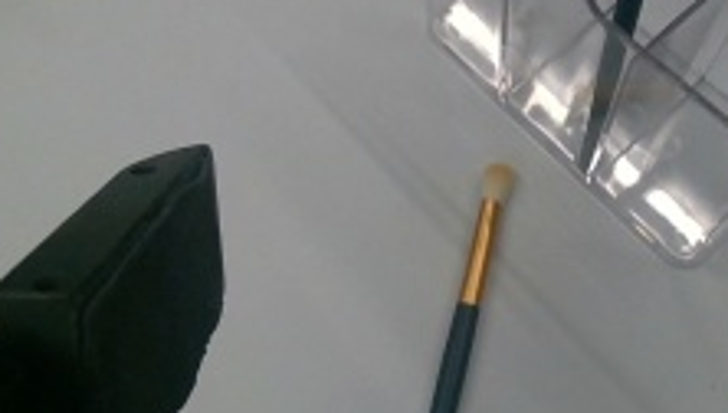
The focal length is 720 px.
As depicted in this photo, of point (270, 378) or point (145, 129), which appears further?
point (145, 129)

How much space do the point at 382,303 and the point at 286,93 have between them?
0.085 metres

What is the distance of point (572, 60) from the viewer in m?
0.178

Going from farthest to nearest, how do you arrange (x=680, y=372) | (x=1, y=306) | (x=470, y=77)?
1. (x=470, y=77)
2. (x=680, y=372)
3. (x=1, y=306)

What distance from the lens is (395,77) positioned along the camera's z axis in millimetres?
257

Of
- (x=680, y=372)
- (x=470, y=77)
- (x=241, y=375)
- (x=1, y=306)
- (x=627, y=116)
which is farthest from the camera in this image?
(x=470, y=77)

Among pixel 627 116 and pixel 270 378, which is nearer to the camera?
pixel 627 116

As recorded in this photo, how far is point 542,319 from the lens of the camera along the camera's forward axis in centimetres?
22.1

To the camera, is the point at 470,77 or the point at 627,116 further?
the point at 470,77

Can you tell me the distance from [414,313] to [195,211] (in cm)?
15.0

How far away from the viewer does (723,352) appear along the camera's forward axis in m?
0.210

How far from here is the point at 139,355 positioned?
0.245 feet

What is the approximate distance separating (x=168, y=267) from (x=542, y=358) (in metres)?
0.162

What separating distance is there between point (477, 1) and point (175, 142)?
0.121 metres

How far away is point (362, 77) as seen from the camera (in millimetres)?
259

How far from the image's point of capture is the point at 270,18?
273 mm

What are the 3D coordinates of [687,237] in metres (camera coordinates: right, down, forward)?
(0.096, 0.009, 0.207)

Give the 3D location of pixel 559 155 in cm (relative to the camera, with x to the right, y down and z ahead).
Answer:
(6.6, -1.7, 23.5)

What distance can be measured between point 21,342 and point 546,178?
0.635 feet

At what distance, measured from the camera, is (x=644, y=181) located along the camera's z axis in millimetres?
194

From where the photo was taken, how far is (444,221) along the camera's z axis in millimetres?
237

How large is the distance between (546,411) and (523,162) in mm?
80

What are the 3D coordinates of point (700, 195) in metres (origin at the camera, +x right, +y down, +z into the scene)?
(0.085, -0.003, 0.174)
